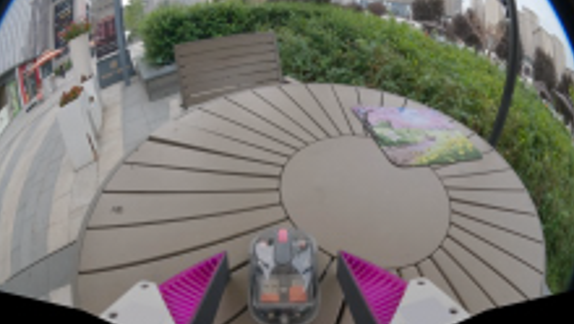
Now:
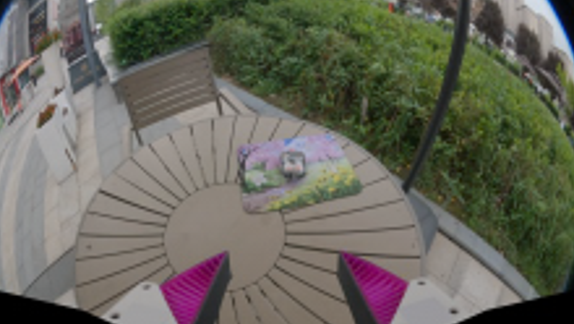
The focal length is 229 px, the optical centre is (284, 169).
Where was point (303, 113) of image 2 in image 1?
hidden
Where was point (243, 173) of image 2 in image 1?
[372, 128]
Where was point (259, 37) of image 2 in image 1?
[306, 46]
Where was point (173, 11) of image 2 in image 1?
[214, 15]
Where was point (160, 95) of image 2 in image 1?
[220, 71]
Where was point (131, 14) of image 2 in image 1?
[170, 12]
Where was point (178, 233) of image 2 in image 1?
[306, 186]
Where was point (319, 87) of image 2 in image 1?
hidden
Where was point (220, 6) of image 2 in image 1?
[260, 17]
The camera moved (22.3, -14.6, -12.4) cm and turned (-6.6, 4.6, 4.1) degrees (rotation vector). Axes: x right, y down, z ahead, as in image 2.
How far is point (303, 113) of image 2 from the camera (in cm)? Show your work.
Match in image 1: hidden, so can't triangulate
Depth by eye ≈ 209.5 cm
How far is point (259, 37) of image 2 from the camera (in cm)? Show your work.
Match in image 1: (306, 46)
Lens distortion: too large to triangulate
Depth by eye ≈ 218.7 cm
